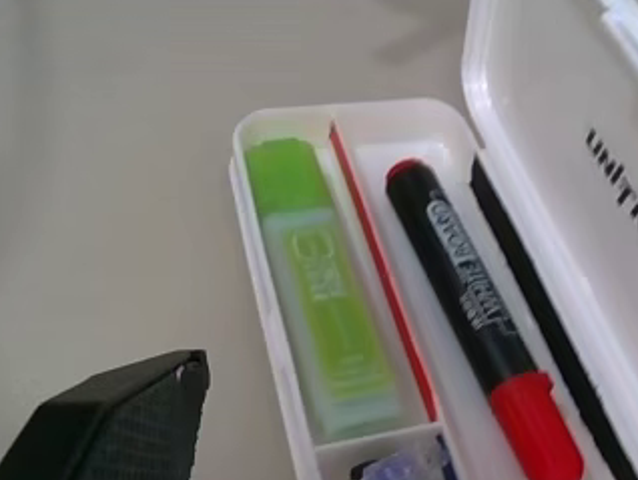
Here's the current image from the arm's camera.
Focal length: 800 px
With the photo rotated by two full turns, is the red marker at x=518, y=390 to the left or right of the green marker at x=344, y=370?
A: right
B: left
=> A
If this image were mirrored top-to-bottom, would the red marker at x=518, y=390 then be to the left or right of the green marker at x=344, y=370?
A: right
B: left
=> A
